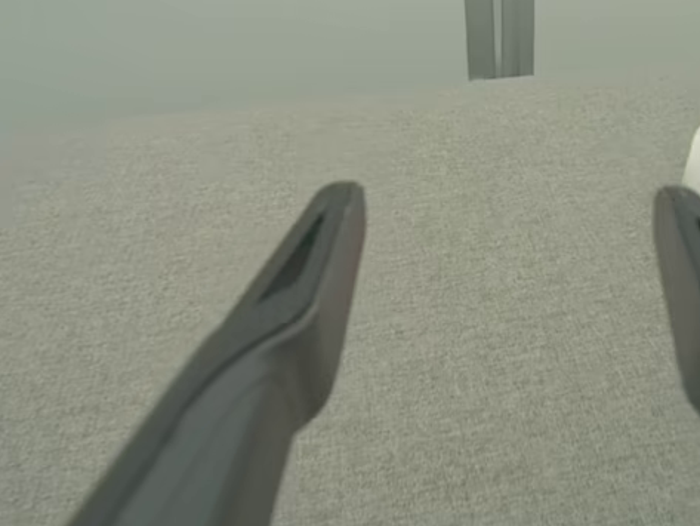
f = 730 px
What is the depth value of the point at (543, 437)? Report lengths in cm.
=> About 24 cm from the camera.
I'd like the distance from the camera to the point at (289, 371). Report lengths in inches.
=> I'd estimate 3 in.
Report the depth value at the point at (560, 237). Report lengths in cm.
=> The depth is 32 cm.
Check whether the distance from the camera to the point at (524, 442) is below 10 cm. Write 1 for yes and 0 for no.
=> 0
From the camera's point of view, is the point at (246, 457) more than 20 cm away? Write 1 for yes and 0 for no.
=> 0
